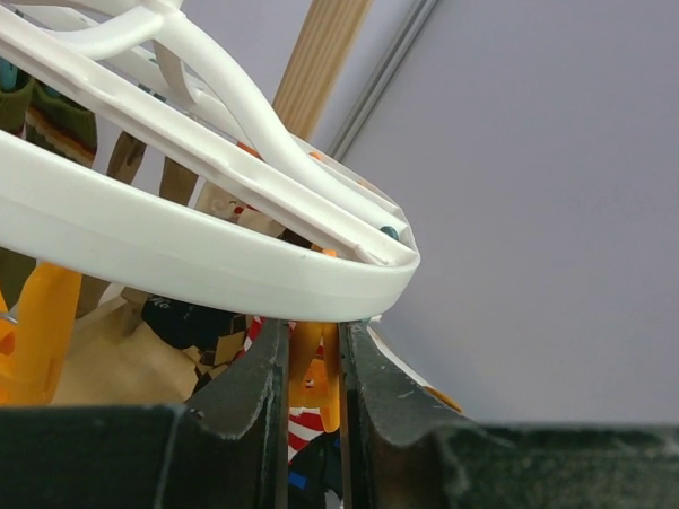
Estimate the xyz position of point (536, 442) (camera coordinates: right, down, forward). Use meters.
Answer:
(0.013, 0.013, 0.033)

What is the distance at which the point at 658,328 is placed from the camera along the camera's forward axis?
715mm

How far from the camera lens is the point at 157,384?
631mm

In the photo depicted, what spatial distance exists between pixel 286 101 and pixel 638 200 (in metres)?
0.535

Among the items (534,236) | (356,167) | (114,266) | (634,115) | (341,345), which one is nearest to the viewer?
(114,266)

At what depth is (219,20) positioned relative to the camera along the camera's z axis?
2.072 feet

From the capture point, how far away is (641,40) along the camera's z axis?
0.682 meters

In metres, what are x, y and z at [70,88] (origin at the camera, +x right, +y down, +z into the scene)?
(-0.098, -0.060, 0.172)

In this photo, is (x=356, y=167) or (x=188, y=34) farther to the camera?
(x=356, y=167)

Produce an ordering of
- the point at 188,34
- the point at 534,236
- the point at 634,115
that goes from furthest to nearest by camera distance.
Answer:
the point at 534,236, the point at 634,115, the point at 188,34

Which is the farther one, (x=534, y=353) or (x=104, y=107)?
(x=534, y=353)

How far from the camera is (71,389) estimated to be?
1.864 ft

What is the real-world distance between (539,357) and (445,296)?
0.189 metres

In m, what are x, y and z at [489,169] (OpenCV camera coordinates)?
(0.251, -0.142, 0.832)

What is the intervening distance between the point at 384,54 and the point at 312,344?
0.861 m

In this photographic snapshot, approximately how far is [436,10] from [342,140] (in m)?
0.284

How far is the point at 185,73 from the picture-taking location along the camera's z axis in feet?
0.820

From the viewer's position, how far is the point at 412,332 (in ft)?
3.185

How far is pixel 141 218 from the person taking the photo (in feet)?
0.284

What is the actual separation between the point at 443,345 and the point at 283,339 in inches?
33.67

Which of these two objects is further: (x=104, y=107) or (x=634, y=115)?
(x=634, y=115)

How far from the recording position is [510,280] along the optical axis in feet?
2.745

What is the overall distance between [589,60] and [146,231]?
798 mm
